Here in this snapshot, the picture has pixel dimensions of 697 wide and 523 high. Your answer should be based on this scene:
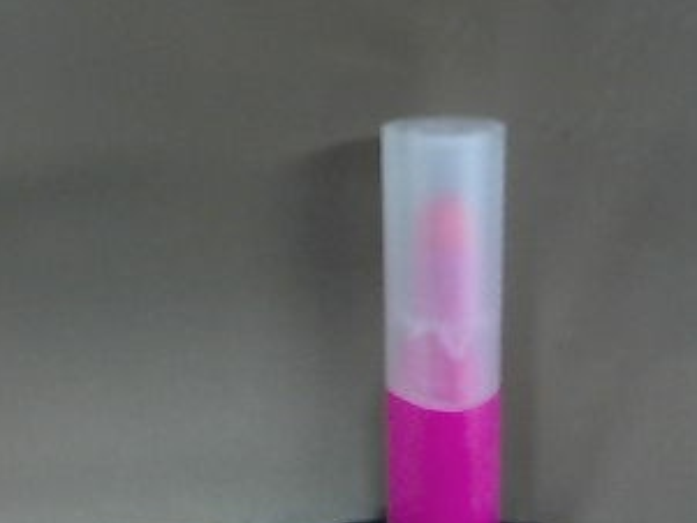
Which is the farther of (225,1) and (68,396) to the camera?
(68,396)

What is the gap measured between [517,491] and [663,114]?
61 millimetres

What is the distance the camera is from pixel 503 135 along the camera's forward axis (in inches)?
5.77

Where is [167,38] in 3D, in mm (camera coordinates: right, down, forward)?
(-26, -32, 152)

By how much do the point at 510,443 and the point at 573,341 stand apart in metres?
0.019

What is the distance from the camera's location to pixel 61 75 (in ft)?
0.510

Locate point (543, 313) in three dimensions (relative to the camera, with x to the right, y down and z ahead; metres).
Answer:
(0.028, 0.008, 0.157)

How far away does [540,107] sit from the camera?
14.9 centimetres

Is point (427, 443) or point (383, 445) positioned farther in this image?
point (383, 445)

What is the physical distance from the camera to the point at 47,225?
0.533 feet

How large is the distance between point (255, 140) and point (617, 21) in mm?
53

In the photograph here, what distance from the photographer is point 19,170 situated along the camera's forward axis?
0.526ft

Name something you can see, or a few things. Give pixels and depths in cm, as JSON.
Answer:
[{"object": "pen", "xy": [438, 343], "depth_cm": 13.9}]

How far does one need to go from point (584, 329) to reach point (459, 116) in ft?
0.119

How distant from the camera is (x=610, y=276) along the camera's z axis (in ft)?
0.506

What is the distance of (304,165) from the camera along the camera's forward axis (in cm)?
15.5

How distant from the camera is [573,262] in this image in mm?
154

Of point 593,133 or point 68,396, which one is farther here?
point 68,396
